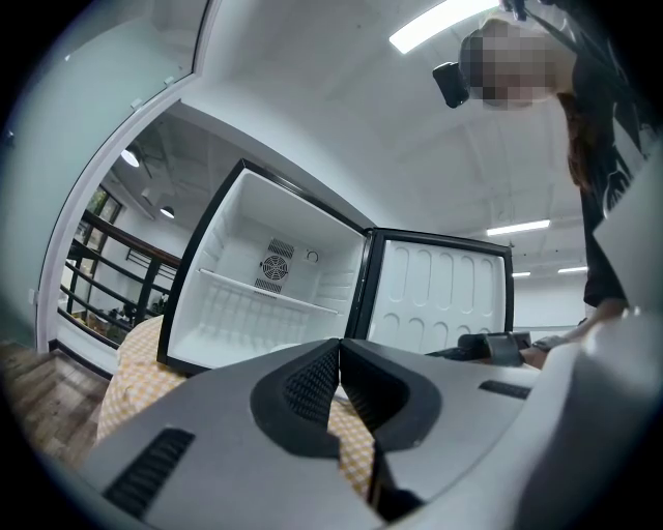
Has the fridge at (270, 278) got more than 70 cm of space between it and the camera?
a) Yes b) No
b)
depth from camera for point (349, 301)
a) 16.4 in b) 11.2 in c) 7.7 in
a)
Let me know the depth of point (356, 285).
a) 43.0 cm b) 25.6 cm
a)
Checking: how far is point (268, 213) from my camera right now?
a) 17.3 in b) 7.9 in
a)
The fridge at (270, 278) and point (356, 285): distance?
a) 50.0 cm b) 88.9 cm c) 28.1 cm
c)
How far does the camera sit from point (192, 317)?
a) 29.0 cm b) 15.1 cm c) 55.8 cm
a)
